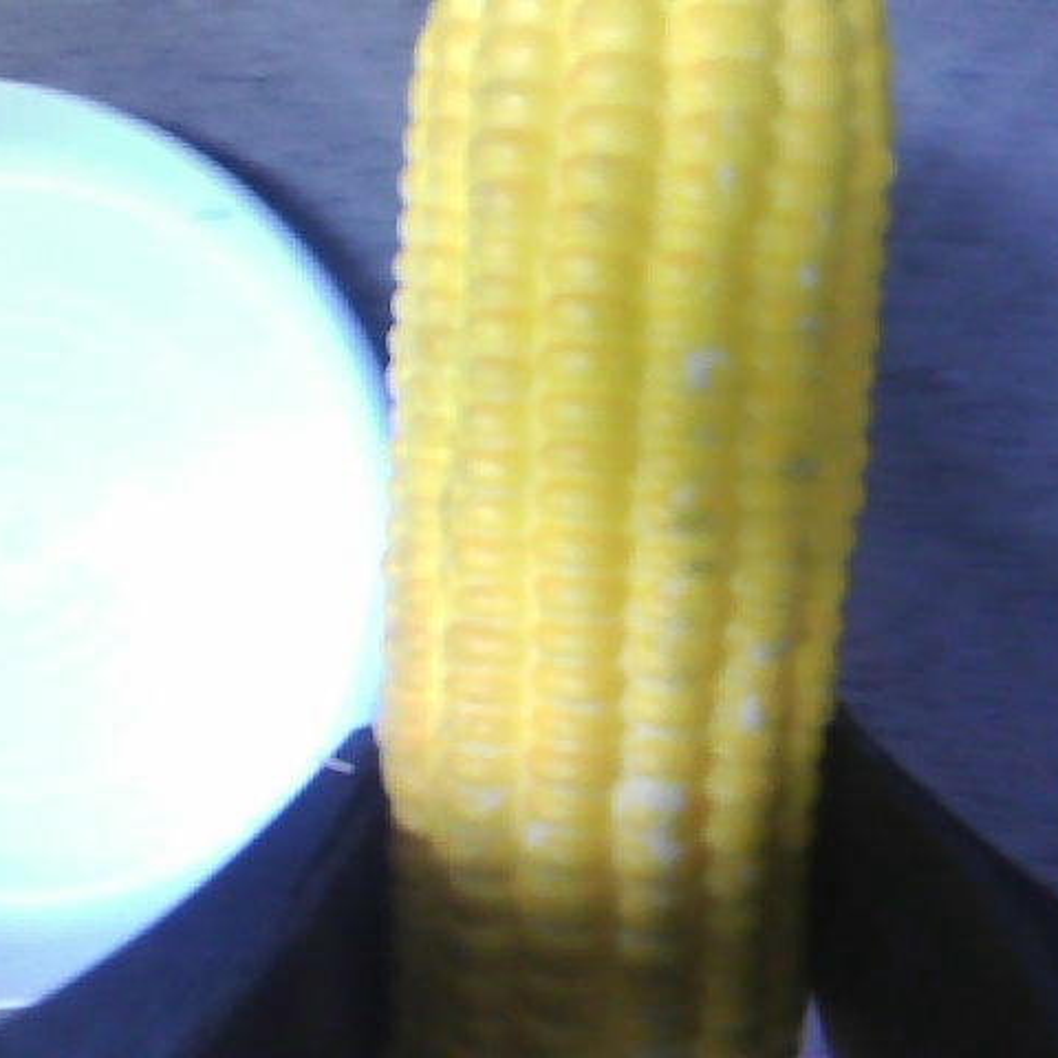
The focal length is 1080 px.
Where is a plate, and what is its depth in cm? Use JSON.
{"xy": [135, 424], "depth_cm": 23.0}
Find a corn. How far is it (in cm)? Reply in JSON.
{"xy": [644, 181], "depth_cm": 8.2}
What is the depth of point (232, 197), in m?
0.216
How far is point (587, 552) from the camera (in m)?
0.084
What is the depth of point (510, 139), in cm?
8.4
